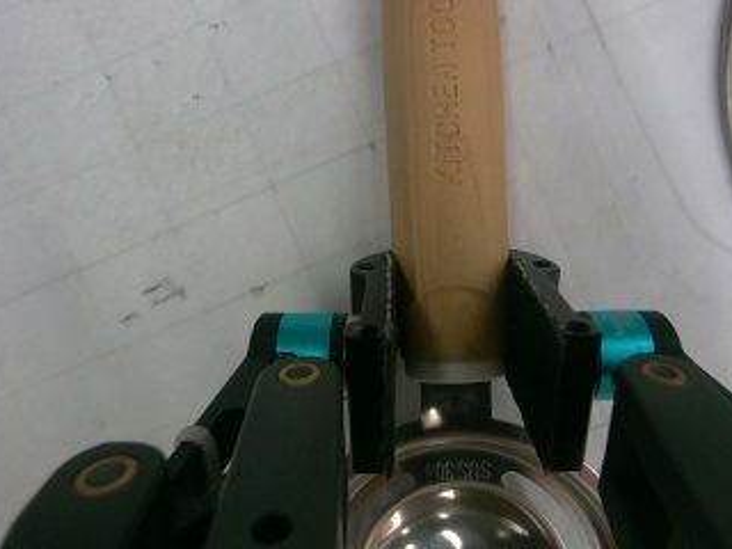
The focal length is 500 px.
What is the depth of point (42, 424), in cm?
10.9
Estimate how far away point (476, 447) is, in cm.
8.2
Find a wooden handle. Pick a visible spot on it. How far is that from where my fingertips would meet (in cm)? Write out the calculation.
Where the fingertips would meet: at (436, 303), depth ≈ 11.2 cm
Wooden handle: at (442, 56), depth ≈ 8.3 cm
Ahead = object depth - fingertip depth = 8.3 - 11.2 = -2.9 cm
Right of the fingertips ≈ -0.1 cm
Down from the fingertips ≈ -4.3 cm
Straight-line distance = √(ahead² + right² + down²) = √((-2.9)² + (-0.1)² + (-4.3)²) = 5.2 cm
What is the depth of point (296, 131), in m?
0.11
